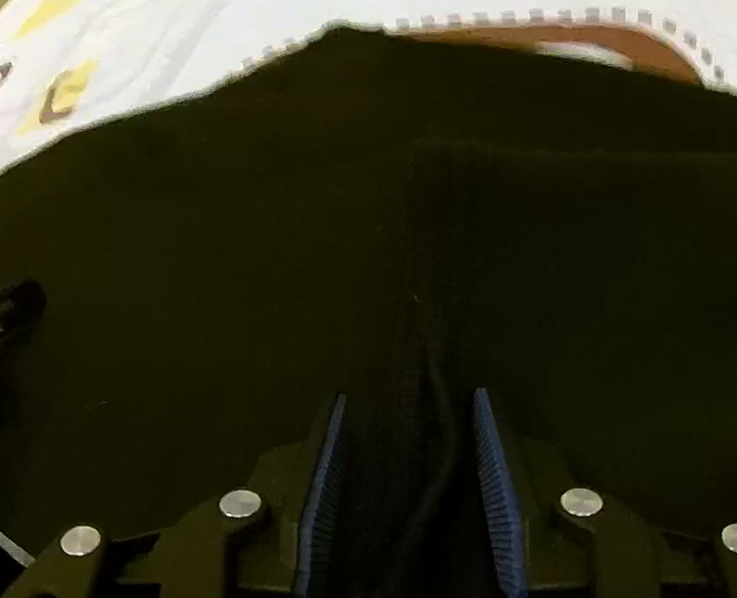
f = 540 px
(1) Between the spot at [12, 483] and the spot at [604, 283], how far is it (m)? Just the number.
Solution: 0.217
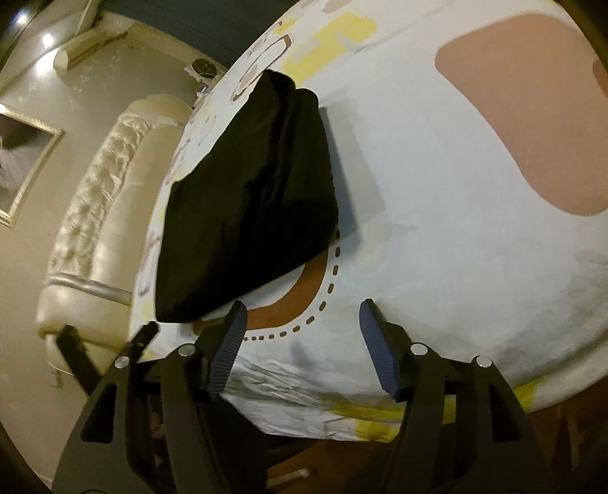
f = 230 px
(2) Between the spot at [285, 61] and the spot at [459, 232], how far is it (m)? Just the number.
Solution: 0.451
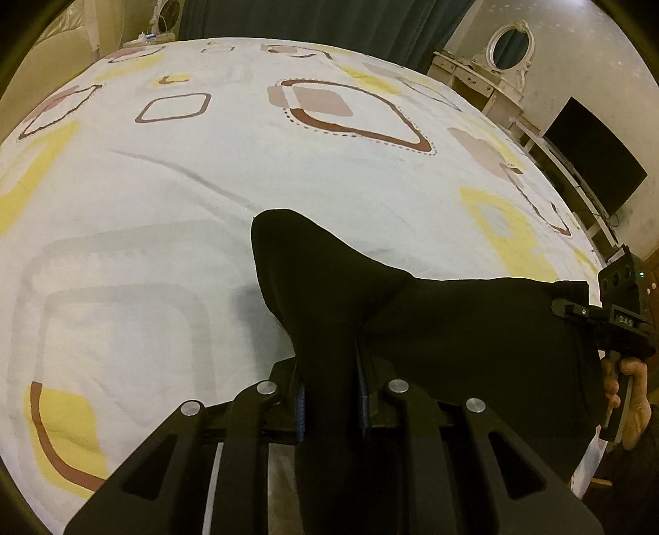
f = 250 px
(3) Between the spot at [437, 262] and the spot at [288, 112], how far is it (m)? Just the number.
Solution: 0.266
